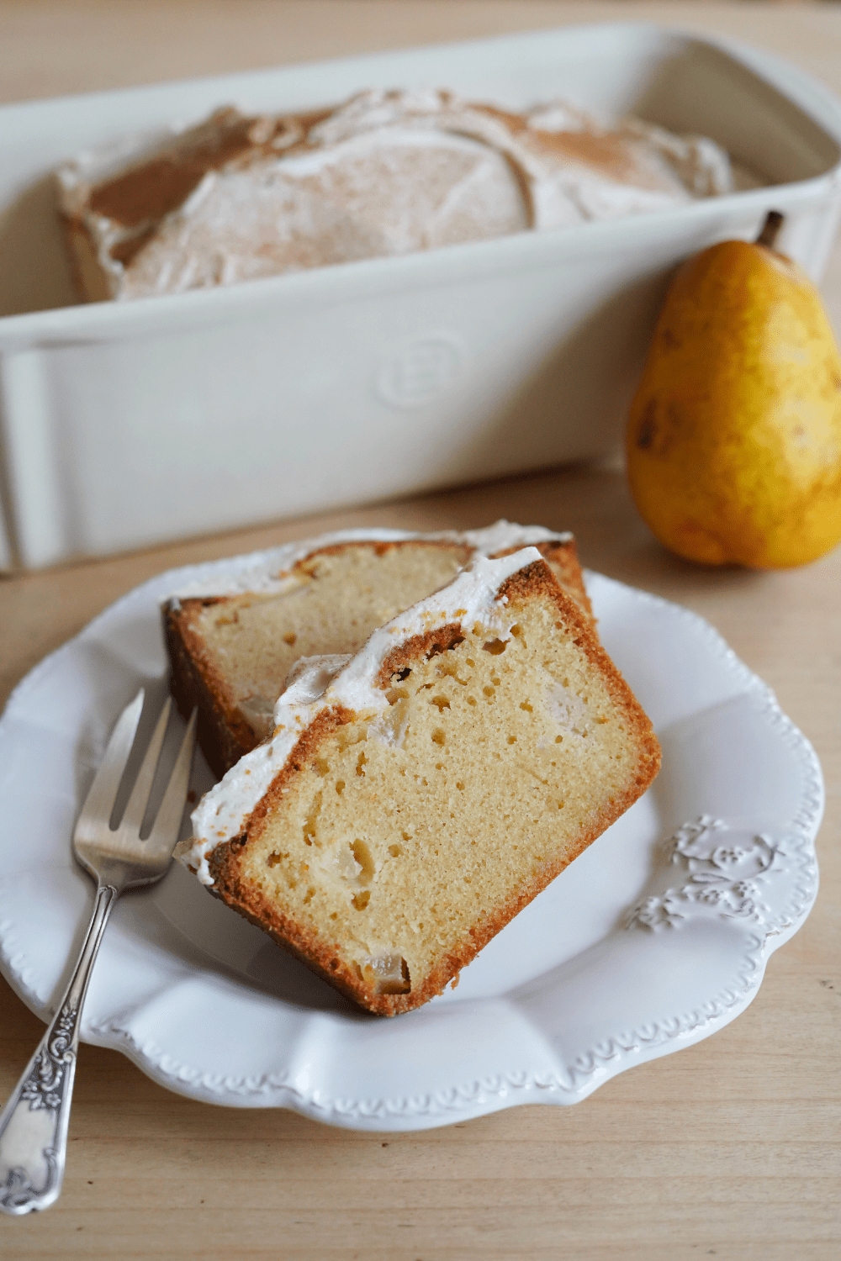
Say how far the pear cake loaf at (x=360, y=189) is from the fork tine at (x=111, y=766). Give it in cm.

18.8cm

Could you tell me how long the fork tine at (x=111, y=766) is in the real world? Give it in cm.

3.8cm

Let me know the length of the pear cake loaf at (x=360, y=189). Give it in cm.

18.7cm

